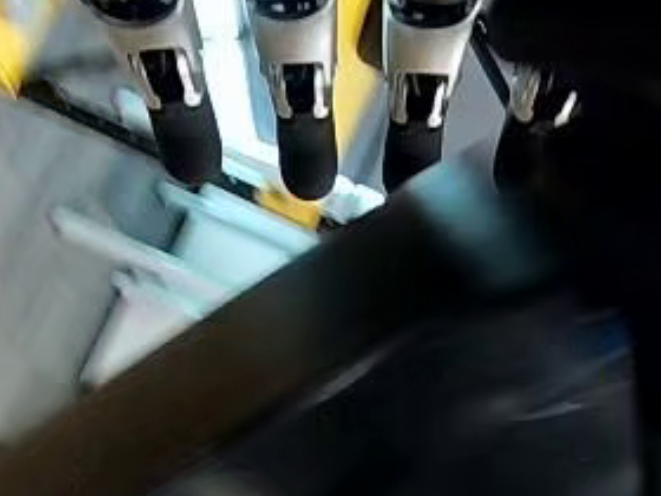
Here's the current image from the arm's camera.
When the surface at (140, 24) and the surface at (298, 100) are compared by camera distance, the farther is the surface at (298, 100).
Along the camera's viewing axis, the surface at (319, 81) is 16.7 cm out.
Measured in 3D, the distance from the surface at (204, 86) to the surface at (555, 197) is 11.3 cm.
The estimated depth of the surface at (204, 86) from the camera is 17.2 cm.
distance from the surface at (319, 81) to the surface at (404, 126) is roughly 2.2 cm
